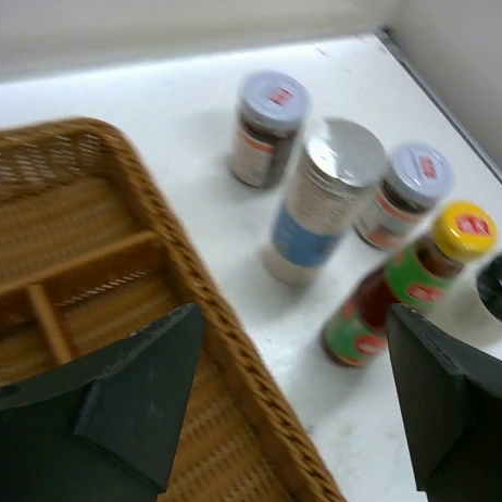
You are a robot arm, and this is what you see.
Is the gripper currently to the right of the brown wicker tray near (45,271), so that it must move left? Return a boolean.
True

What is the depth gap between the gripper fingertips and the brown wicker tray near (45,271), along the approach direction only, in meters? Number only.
0.092

